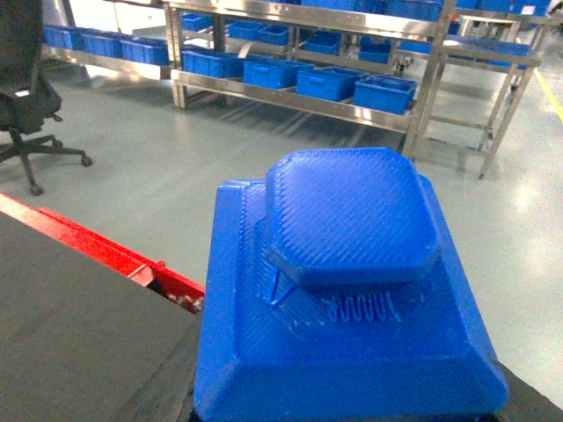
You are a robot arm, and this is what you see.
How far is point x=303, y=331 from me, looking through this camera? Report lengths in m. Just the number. 0.059
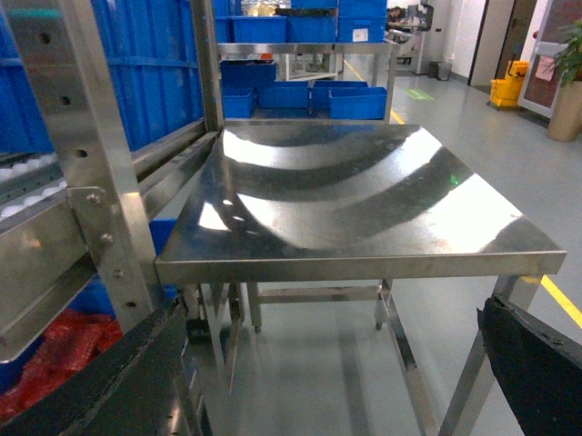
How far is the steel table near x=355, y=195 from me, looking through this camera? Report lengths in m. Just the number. 0.641
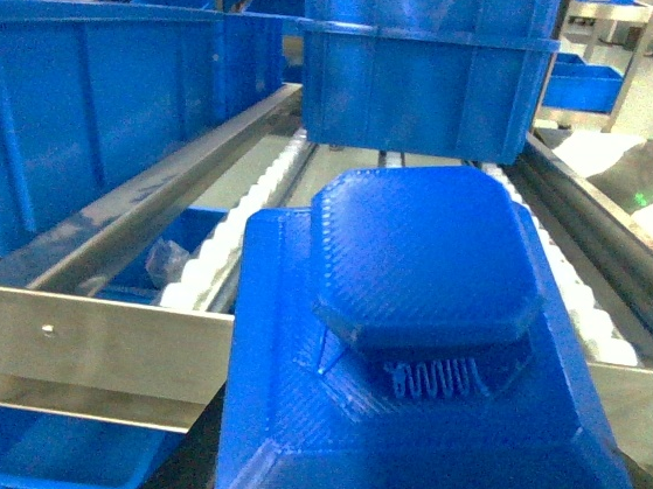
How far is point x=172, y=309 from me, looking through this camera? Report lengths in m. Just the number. 0.263
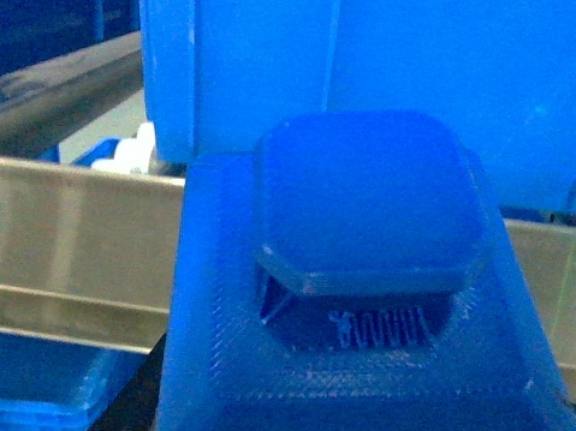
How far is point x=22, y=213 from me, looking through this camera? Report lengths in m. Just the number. 0.218
